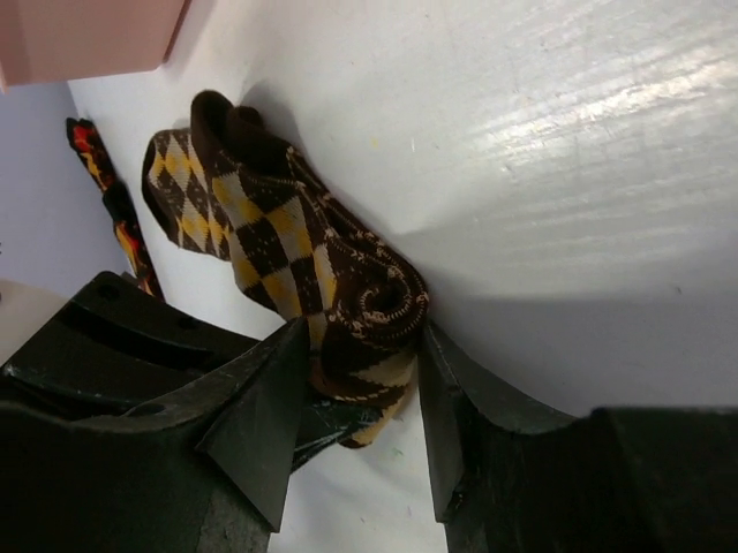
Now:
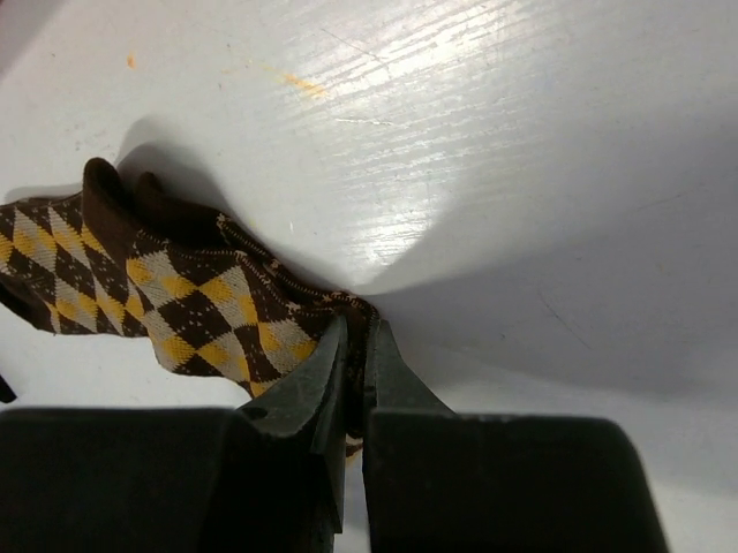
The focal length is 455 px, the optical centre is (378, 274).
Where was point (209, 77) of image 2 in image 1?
out of view
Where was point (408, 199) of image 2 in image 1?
[555, 78]
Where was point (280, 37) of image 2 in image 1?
out of view
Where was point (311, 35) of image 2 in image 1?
out of view
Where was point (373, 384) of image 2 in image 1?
on the gripper
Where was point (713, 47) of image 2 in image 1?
out of view
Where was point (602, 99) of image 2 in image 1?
out of view
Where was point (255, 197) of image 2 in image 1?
[379, 110]
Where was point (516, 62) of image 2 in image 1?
out of view
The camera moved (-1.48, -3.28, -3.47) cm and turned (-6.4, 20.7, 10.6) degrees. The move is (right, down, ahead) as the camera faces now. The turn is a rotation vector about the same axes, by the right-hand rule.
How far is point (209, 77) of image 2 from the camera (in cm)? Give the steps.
Same point in image 1: out of view, so can't triangulate
Depth: about 14.0 cm
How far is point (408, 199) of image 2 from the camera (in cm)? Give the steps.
Same point in image 1: (555, 78)
Lens distortion: small
Corrected for the turn = (555, 78) rotated by (6.4, -20.7, -10.6) degrees = (345, 13)
Disparity in y = 13 - 199 = -186 px
Pixels from centre = 13 - 274 = -261 px
Depth = (focal length * move down - pixels from centre * move ahead) / disparity = (455 * (-3.28) - (-261) * (-3.47)) / (-186) = (-1492.4 - 905.67) / (-186) = -2398.07 / (-186) = 12.9 cm
